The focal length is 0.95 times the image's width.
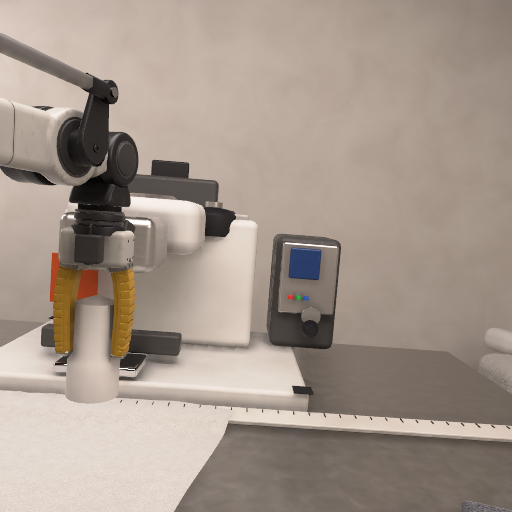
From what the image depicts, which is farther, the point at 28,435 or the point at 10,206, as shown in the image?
the point at 10,206

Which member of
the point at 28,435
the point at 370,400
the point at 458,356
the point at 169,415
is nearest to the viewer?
the point at 28,435

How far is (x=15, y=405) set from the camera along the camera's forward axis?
4.368 ft

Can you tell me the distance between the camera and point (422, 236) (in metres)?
3.34

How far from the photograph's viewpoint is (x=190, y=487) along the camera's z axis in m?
1.05

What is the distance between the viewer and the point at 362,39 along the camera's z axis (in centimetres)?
322.5

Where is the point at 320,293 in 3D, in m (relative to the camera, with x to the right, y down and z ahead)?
(0.252, 0.146, 1.916)

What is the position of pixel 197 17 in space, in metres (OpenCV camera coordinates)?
(-0.380, -1.550, 3.190)

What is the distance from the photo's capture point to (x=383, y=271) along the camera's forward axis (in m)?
3.35

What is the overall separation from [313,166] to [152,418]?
231.1 cm

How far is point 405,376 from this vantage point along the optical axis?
1.96 m

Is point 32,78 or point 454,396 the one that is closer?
point 454,396

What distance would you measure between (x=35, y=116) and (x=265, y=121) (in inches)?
113.51

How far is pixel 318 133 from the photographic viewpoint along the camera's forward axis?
326.7cm

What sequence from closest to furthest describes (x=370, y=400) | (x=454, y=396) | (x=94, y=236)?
(x=94, y=236), (x=370, y=400), (x=454, y=396)

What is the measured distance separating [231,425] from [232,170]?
2.17 m

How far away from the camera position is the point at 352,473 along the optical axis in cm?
116.0

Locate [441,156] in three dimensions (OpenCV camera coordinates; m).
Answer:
(1.246, -0.669, 3.298)

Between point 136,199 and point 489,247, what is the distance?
2.65m

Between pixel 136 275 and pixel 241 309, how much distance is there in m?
0.42

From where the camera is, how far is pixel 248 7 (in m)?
3.19

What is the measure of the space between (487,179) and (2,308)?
3389 mm
